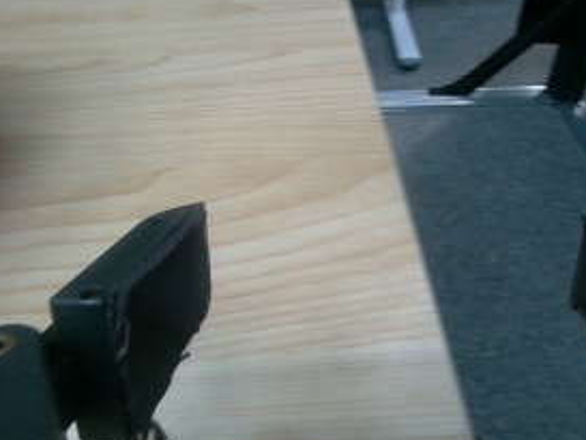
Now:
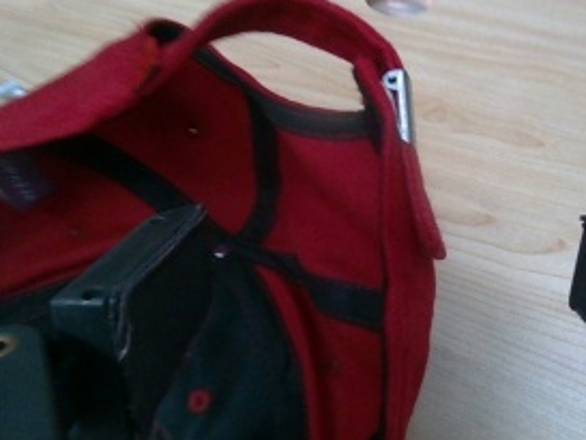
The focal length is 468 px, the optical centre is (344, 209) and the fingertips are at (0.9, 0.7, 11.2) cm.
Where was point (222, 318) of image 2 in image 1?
out of view
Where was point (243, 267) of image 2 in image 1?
out of view
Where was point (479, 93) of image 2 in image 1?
[92, 3]
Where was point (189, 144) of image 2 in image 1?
out of view
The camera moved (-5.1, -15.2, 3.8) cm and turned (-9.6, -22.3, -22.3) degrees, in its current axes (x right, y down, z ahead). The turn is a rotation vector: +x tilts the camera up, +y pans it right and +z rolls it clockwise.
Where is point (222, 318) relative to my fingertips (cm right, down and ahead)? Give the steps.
Match in image 1: out of view, so can't triangulate
Estimated depth ≈ 18.7 cm
Right of the camera = (x - centre x) × depth / focal length = (222 - 344) × 18.7 / 468 = -4.9 cm
Down from the camera = (y - centre y) × depth / focal length = (318 - 209) × 18.7 / 468 = 4.4 cm
From the fingertips = (right, down, depth) - fingertips = (-4.9, 4.4, 18.7) - (0.9, 0.7, 11.2) = (-5.8, 3.7, 7.5) cm
Between the fingers? no
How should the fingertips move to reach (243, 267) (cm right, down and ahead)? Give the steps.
Match in image 1: out of view, so can't triangulate
Estimated depth ≈ 20.1 cm
Right of the camera = (x - centre x) × depth / focal length = (243 - 344) × 20.1 / 468 = -4.3 cm
Down from the camera = (y - centre y) × depth / focal length = (267 - 209) × 20.1 / 468 = 2.5 cm
From the fingertips = (right, down, depth) - fingertips = (-4.3, 2.5, 20.1) - (0.9, 0.7, 11.2) = (-5.2, 1.8, 8.9) cm
Between the fingers? no
